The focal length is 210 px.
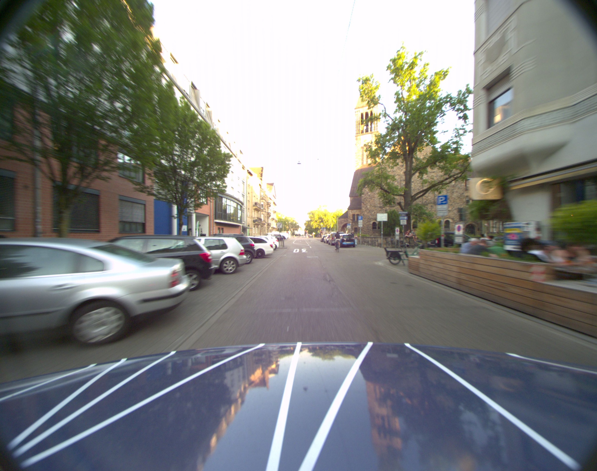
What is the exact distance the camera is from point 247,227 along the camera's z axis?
1671 inches

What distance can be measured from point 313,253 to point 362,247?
8115 millimetres

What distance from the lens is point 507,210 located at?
795cm

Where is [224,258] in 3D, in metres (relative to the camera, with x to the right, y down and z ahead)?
(-2.82, 0.76, 7.89)

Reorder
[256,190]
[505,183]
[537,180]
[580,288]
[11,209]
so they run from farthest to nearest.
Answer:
[256,190]
[11,209]
[505,183]
[537,180]
[580,288]

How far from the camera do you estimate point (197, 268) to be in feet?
18.3

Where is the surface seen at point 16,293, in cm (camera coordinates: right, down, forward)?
(-337, 66, 249)

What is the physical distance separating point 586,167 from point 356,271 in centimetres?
723

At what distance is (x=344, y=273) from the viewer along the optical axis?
8.55 m

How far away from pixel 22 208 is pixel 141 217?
264 inches

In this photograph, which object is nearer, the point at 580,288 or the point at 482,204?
the point at 580,288

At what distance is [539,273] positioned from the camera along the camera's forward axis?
3479 millimetres

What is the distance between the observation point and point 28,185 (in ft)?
30.2

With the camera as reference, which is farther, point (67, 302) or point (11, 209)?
point (11, 209)

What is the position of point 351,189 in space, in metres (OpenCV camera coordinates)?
(12.83, -11.85, 51.72)

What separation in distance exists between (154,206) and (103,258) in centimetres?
1839

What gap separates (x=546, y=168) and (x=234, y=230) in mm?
36129

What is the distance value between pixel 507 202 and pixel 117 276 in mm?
11847

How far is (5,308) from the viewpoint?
8.01 feet

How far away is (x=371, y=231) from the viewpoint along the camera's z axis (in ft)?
131

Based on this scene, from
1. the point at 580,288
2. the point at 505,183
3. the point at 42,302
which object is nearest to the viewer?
the point at 42,302

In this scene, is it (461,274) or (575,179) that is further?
(575,179)

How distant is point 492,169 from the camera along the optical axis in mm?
8075
